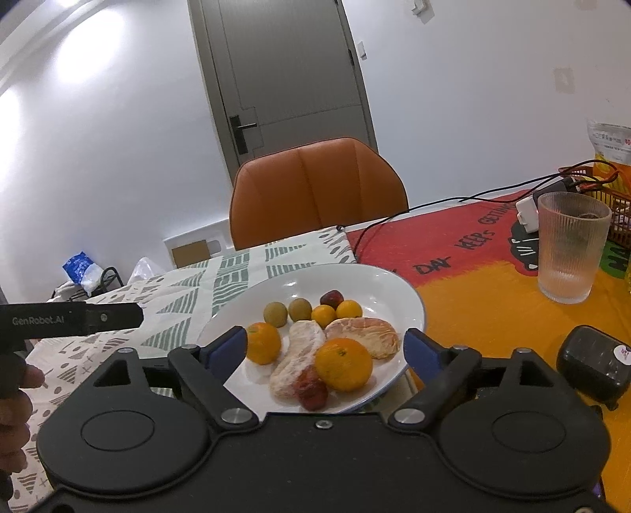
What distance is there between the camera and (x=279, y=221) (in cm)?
75.6

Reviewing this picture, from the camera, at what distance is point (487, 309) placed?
0.263 m

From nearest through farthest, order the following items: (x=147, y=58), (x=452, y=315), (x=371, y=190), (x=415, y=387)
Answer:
(x=415, y=387)
(x=452, y=315)
(x=371, y=190)
(x=147, y=58)

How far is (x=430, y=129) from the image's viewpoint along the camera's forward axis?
3.315ft

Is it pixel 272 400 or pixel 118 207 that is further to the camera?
pixel 118 207

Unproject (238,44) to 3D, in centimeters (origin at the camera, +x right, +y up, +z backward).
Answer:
(-49.2, 123.7, -130.2)

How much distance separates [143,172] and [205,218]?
0.509 meters

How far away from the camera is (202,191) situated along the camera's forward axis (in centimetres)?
160.3

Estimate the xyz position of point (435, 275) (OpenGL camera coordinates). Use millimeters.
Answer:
(136, -18, -343)

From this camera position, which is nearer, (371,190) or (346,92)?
(371,190)

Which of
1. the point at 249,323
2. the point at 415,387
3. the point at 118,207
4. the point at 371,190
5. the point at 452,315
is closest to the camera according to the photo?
the point at 415,387

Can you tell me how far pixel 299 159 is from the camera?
0.798 meters

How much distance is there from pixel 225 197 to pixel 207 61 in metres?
0.847

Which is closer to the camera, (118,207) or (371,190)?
(371,190)

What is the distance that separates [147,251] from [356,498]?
200.5cm

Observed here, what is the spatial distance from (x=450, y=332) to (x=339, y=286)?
0.125 m

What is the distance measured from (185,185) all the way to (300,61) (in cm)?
98.9

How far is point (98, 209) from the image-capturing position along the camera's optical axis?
1.506 metres

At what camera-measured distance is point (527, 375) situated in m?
0.071

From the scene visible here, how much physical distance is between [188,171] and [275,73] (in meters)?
0.753

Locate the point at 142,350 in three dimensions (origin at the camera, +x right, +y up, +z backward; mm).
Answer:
(-229, -113, -310)

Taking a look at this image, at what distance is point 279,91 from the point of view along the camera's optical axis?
1.459 meters

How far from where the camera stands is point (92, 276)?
59.46 inches
